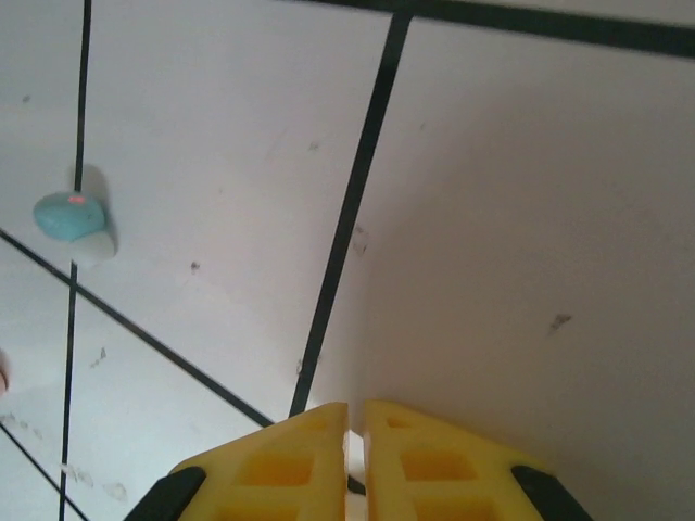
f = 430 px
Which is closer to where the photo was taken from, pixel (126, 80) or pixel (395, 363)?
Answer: pixel (395, 363)
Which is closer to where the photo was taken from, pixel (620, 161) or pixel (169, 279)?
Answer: pixel (620, 161)
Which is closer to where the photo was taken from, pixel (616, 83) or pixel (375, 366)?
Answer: pixel (616, 83)
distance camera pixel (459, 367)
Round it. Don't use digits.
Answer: eight centimetres
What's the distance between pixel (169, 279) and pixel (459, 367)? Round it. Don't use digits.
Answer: eight centimetres
